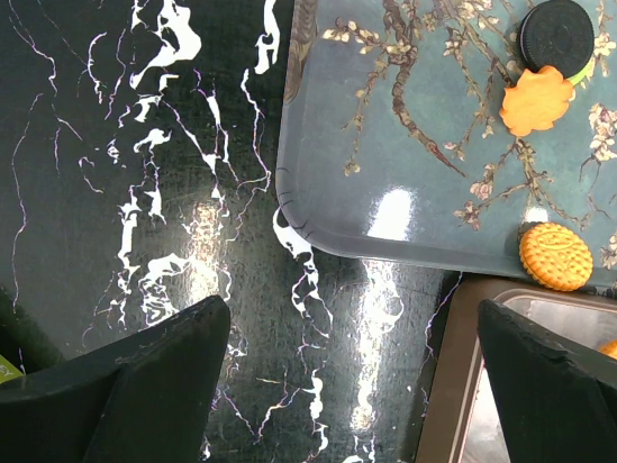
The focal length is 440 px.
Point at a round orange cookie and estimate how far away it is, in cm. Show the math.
Location: (555, 255)
Edge pixels: (529, 230), (584, 285)
Span in pixels = √((584 − 529)² + (285 − 230)²) = 78 px
True span ≈ 4.7 cm
Depth = focal length × true span ÷ span in pixels = 440 × 4.7 ÷ 78 = 26.5 cm
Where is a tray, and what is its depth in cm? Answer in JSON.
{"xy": [402, 168], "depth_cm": 27.8}
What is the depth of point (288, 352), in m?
0.287
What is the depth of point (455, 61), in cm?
27.4
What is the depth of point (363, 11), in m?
0.264
